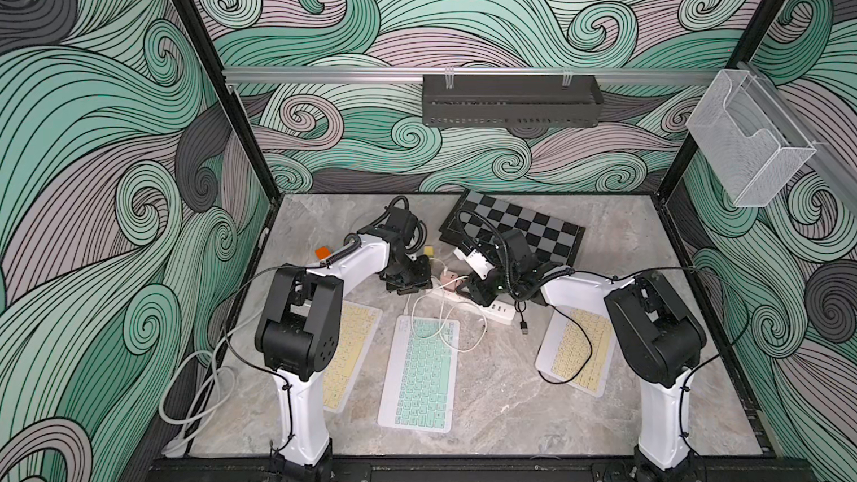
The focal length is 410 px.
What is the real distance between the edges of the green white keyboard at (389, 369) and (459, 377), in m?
0.151
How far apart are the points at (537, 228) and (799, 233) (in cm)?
54.2
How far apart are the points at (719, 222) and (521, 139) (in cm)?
54.6
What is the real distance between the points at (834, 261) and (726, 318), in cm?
32.3
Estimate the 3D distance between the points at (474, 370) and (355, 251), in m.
0.420
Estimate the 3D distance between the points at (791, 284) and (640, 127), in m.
0.511
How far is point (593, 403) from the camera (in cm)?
84.9
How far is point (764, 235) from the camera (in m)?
0.892
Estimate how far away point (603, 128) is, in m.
1.111
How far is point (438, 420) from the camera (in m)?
0.826
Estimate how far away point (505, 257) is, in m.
0.793
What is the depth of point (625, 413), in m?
0.840
